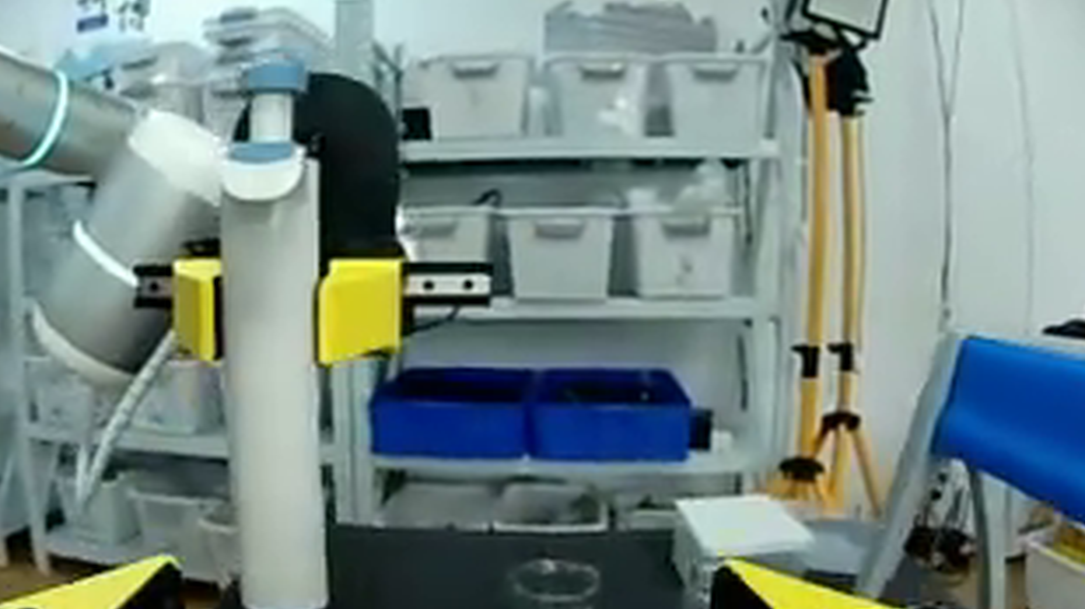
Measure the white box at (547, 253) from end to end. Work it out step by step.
Actual size ~ 24.7 cm
Edges: (512, 253), (610, 253)
Size in the image = 610 - 512 = 98 px
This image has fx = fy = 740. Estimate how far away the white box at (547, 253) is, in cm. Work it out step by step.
Depth = focal length * actual size / size in the image = 740 * 24.7 / 98 = 186.5 cm
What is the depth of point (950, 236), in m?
2.206
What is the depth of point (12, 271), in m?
2.133
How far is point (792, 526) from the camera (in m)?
0.609
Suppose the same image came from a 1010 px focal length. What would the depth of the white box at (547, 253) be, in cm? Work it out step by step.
Depth = focal length * actual size / size in the image = 1010 * 24.7 / 98 = 254.6 cm
